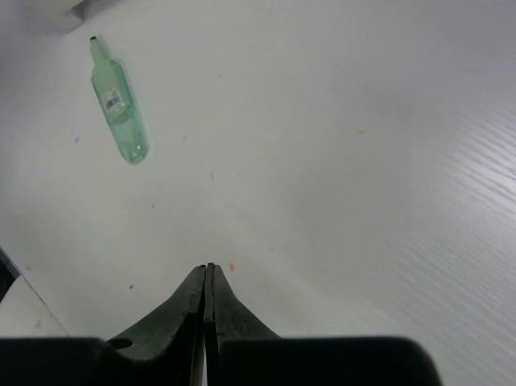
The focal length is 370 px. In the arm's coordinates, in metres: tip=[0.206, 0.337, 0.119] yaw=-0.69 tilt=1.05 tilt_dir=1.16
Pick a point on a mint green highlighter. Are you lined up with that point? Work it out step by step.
Mint green highlighter: at (109, 79)
Where the gripper would land if it went straight down: (276, 270)
Offset right in the image ~ -0.122 m
Offset up in the image ~ 0.147 m
Image right, in the arm's axes = (cos(yaw), sin(yaw)) = (cos(-0.69), sin(-0.69)) = (0.771, -0.637)
Image up, in the arm's axes = (-sin(yaw), cos(yaw)) = (0.637, 0.771)
Move = offset right * image right + offset up * image up = -0.122 * (0.771, -0.637) + 0.147 * (0.637, 0.771) = (0.000, 0.191) m
Goal = tip + move = (0.206, 0.337) + (0.000, 0.191) = (0.206, 0.528) m
Distance to move = sqrt(0.000**2 + 0.191**2) = 0.191 m
Lined up (within 0.02 m)? 0.191 >= 0.02, so no
